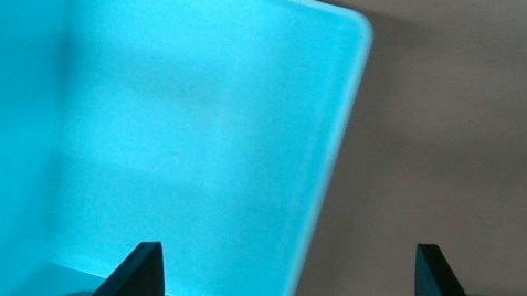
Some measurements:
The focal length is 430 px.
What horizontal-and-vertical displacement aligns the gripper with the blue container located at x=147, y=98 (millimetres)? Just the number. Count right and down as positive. [-130, -51]
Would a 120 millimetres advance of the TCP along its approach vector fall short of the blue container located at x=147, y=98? Yep
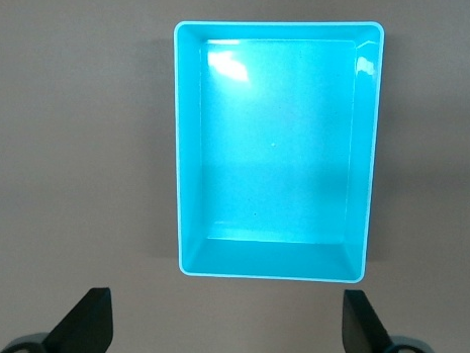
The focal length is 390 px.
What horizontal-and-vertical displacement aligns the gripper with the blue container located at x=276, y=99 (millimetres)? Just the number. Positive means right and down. [45, -119]
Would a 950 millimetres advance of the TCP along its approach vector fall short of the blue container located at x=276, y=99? Nope
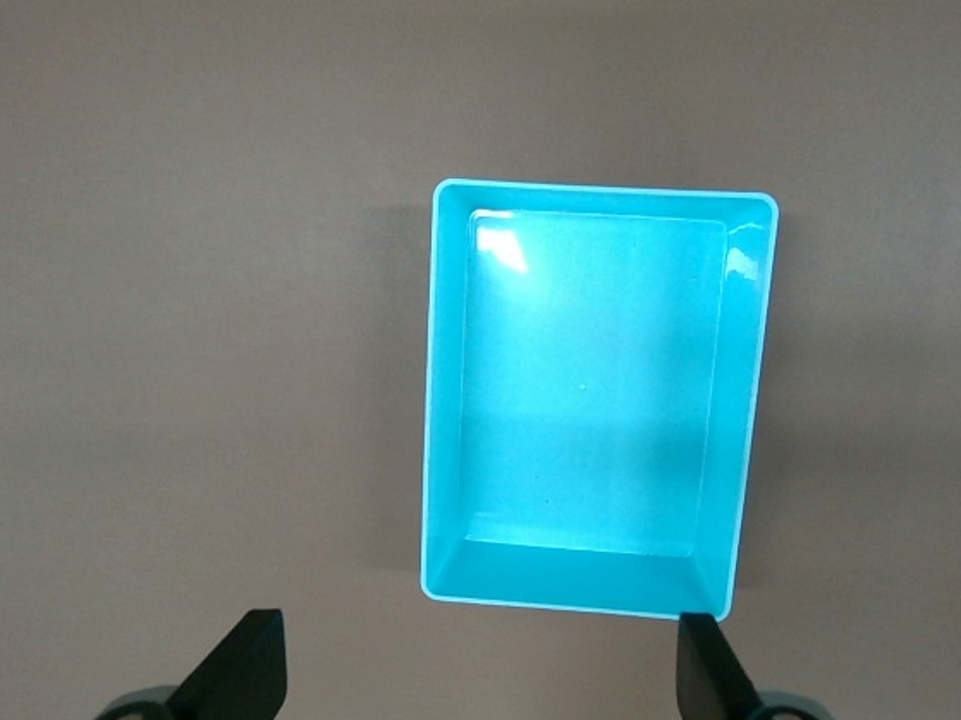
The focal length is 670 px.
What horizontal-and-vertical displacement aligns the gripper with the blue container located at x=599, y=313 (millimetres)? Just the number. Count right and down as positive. [75, -100]
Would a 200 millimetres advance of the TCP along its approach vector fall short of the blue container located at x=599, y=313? Yep
